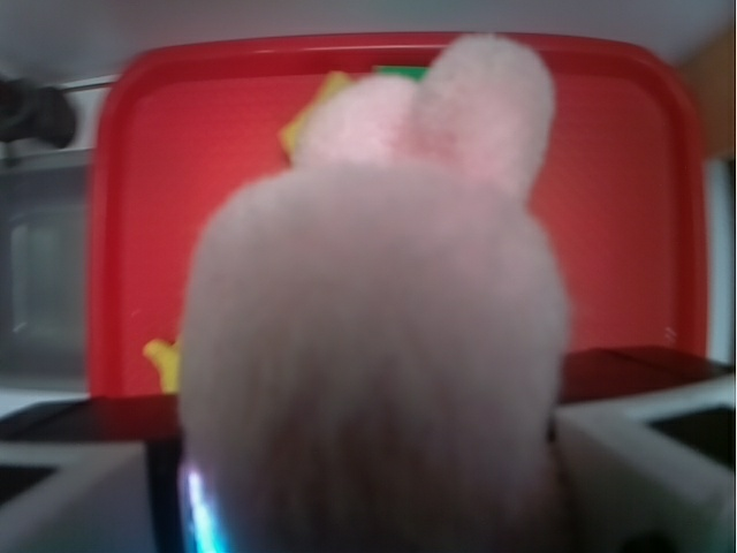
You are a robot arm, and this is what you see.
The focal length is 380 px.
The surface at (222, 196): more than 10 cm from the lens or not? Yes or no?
yes
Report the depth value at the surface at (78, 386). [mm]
about 298 mm
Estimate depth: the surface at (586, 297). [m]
about 0.259 m
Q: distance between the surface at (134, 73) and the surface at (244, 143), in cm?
about 10.2 cm
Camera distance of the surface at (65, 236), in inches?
about 12.0 in
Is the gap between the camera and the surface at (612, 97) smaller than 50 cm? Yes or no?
yes
